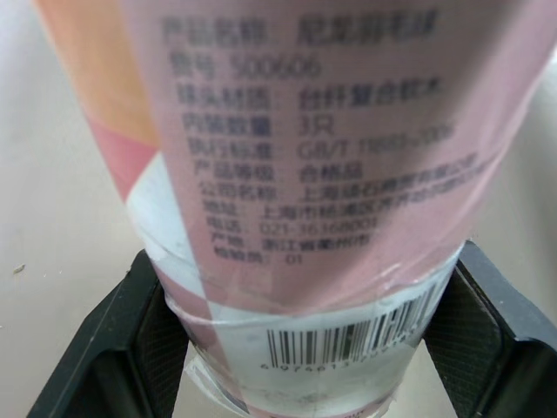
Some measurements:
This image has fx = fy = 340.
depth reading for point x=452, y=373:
7 cm.
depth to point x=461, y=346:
7 cm.
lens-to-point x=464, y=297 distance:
6 cm.
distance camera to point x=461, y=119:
4 cm.
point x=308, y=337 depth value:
5 cm.
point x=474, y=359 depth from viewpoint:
6 cm.
